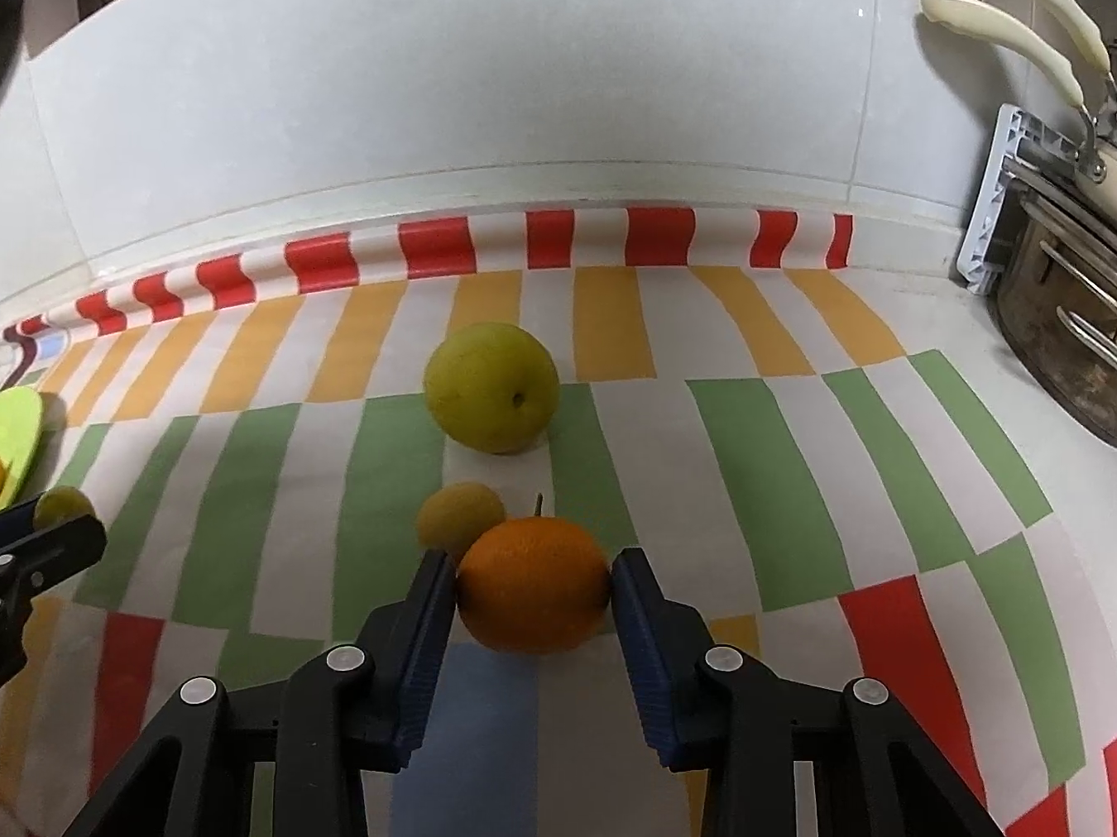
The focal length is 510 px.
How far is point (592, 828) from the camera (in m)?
0.103
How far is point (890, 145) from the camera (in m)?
0.258
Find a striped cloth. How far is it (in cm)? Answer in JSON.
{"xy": [812, 481], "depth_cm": 18.1}
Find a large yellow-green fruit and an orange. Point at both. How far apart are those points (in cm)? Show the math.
Large yellow-green fruit: pixel (491, 380), depth ≈ 17.5 cm
Orange: pixel (532, 581), depth ≈ 11.4 cm
Difference across the image ≈ 5.3 cm
Depth difference = 17.5 - 11.4 = 6.1 cm
Distance = √(difference across the image² + depth difference²) = √(5.3² + 6.1²) = 8.1 cm
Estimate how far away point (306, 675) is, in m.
0.070
